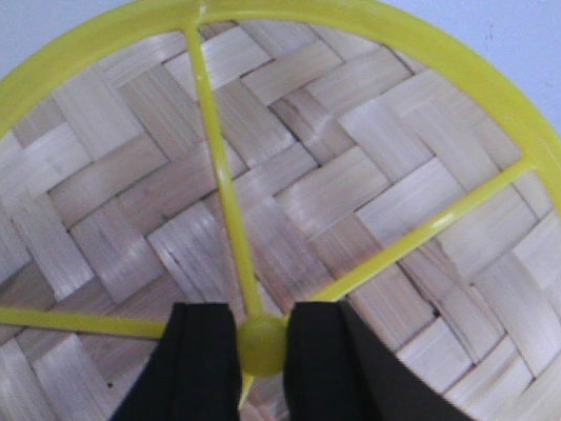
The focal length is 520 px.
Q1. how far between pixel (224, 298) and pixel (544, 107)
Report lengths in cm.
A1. I get 21.0 cm.

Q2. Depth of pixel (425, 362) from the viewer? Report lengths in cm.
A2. The depth is 14.0 cm.

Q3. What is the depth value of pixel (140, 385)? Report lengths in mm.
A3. Estimated at 86 mm.

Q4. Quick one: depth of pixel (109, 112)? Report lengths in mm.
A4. The depth is 155 mm.

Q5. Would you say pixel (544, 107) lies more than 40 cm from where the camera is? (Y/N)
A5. N

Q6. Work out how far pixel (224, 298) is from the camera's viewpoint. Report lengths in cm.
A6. Estimated at 13.8 cm.

